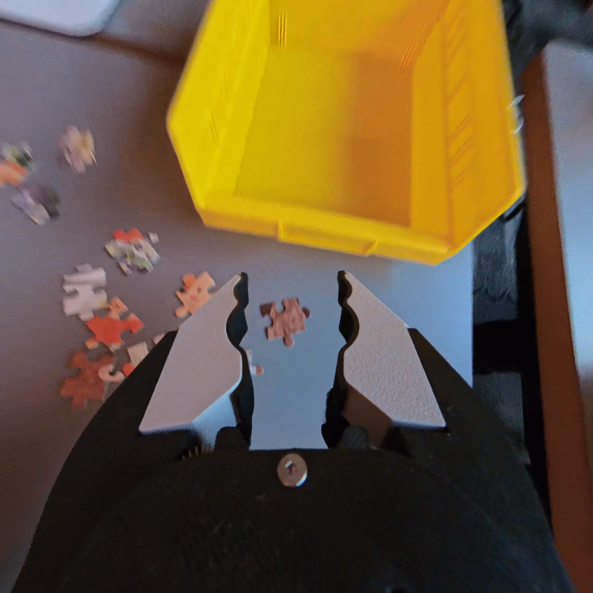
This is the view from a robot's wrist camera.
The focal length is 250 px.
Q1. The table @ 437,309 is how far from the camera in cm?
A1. Approx. 23.6 cm.

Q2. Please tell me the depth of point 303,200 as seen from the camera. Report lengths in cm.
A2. Approx. 25.2 cm.

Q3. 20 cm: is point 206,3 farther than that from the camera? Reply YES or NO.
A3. YES.

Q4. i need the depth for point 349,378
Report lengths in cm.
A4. Approx. 7.4 cm.

